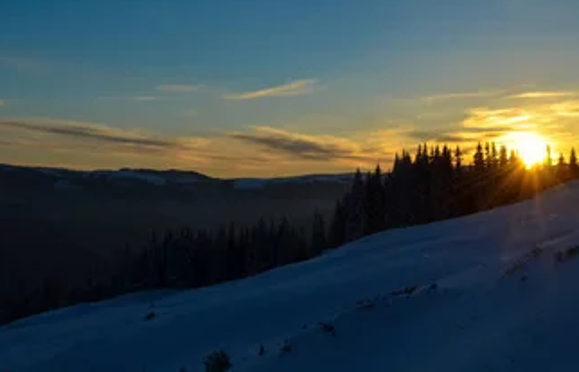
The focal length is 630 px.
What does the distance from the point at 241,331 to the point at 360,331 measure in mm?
7659

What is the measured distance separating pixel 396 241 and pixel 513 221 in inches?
289

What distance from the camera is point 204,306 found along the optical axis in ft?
90.6

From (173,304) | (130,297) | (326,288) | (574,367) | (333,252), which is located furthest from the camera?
(130,297)

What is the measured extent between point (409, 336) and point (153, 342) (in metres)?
11.5

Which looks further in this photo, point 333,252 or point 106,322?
point 333,252

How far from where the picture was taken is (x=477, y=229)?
36.0m

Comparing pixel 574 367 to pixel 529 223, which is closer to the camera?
pixel 574 367

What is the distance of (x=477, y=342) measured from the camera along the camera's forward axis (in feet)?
40.1

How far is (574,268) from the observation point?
13818mm

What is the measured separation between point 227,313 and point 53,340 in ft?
31.3

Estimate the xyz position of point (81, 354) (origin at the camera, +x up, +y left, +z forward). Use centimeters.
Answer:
(-606, 754, 2303)

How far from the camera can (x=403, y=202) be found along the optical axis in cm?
8047

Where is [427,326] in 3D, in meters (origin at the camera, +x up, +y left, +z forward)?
(-3.04, -2.99, 14.37)

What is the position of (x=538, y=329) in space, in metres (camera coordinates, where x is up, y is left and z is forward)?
(-2.51, -4.38, 11.70)

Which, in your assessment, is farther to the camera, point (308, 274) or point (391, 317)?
point (308, 274)

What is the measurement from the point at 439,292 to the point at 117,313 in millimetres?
23243

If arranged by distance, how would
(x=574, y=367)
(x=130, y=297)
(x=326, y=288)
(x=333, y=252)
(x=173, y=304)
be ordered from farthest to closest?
(x=130, y=297) > (x=333, y=252) > (x=173, y=304) > (x=326, y=288) > (x=574, y=367)

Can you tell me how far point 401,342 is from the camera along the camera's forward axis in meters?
14.0

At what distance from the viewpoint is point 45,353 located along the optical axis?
25.2m

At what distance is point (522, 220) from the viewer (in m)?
35.8

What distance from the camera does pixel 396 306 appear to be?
15828 mm

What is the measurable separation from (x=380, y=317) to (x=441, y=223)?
29.8 meters
